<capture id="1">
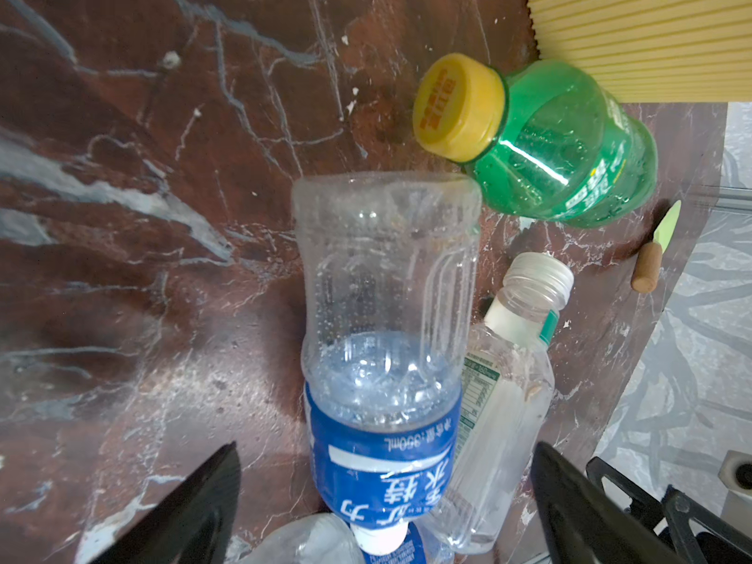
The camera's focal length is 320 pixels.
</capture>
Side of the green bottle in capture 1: right.
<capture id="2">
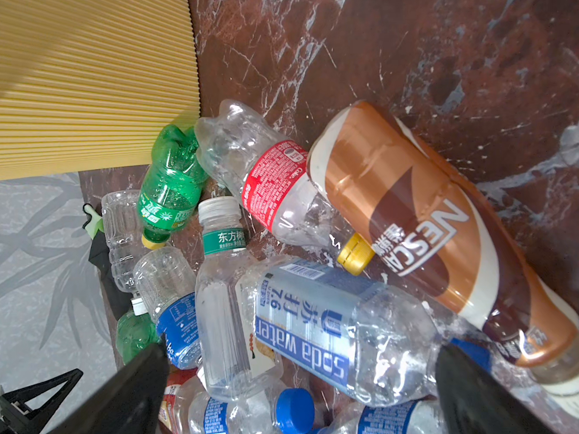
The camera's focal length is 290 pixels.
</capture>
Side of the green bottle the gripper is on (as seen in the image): right
